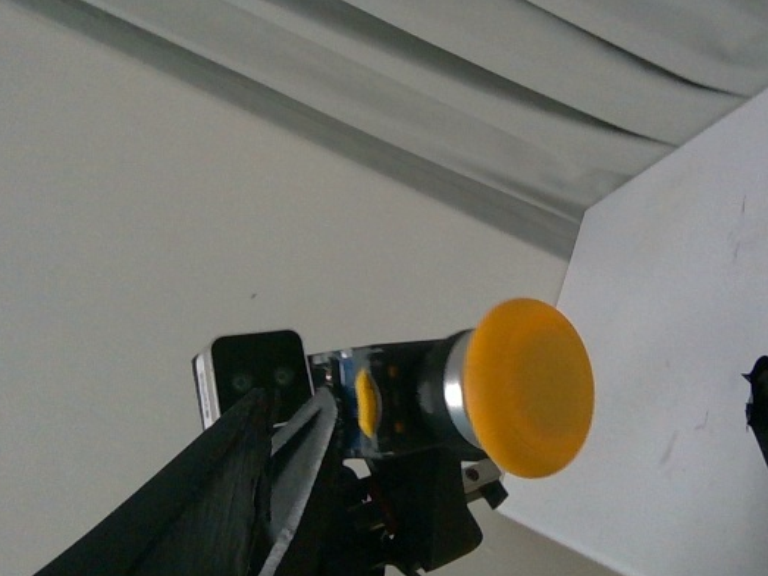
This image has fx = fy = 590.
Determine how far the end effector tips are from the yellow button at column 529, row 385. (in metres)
That's about 0.021 m.

